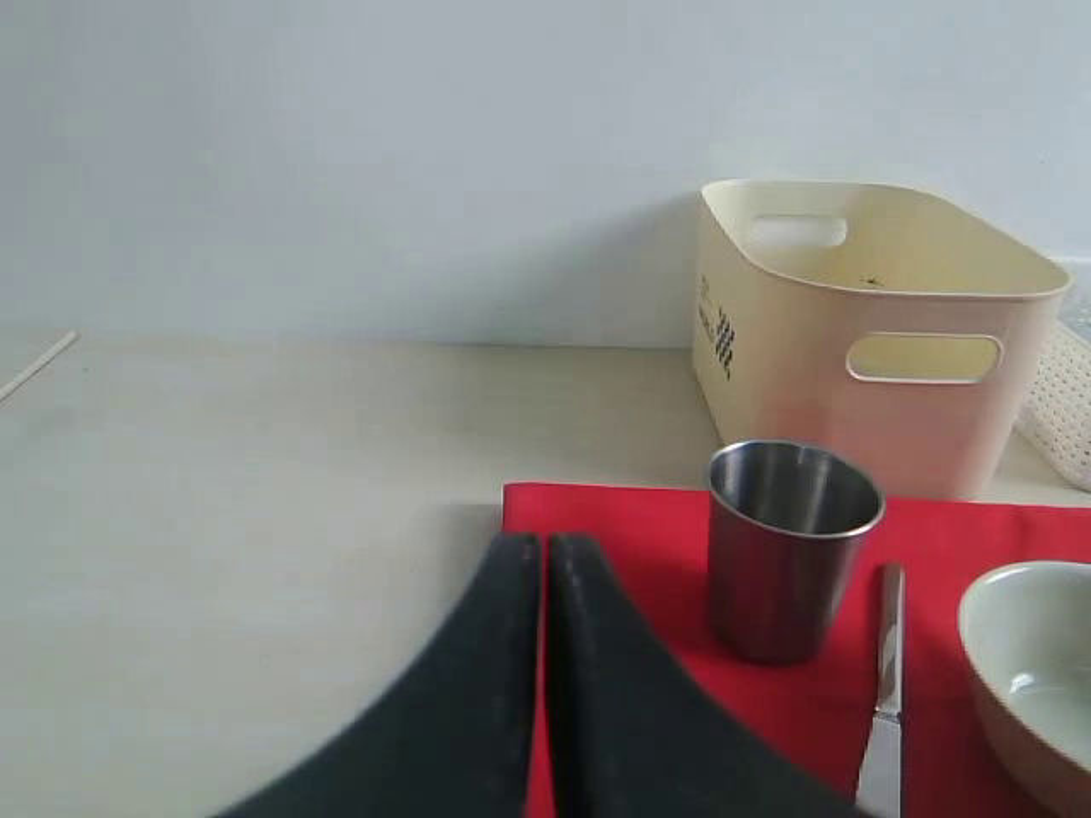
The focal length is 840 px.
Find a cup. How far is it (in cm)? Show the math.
Pixel: (793, 515)
Edges: (796, 443), (796, 662)
Span in pixels = 662 - 443 = 219 px
Physical span: about 10.3 cm
Distance from the camera = focal length * physical span / span in pixels = 840 * 10.3 / 219 = 39.5 cm
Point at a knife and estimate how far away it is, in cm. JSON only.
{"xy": [880, 771], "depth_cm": 32.9}
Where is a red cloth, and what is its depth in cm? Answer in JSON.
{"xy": [808, 708], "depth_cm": 36.2}
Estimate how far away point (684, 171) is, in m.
0.649
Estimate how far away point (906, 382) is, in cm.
46.8
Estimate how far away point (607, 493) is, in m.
0.494
